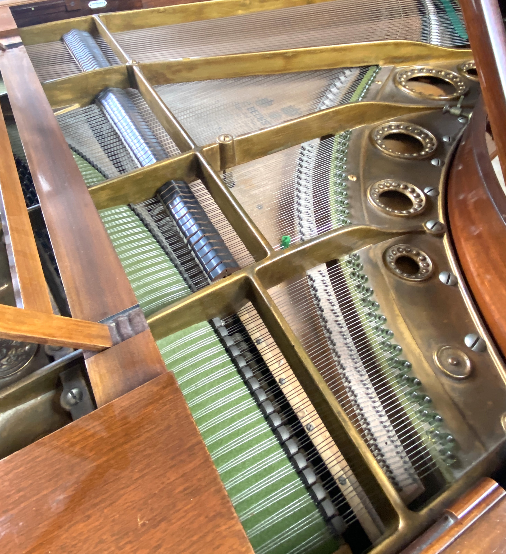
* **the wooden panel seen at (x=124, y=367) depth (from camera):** 77.4cm
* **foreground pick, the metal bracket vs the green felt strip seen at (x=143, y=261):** the metal bracket
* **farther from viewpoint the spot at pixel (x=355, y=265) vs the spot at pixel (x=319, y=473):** the spot at pixel (x=355, y=265)
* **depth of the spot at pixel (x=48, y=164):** 99.2cm
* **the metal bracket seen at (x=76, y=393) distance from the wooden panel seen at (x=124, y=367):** 9.3cm
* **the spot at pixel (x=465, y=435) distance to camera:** 87.1cm
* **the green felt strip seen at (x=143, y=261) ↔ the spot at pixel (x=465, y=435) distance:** 59.4cm
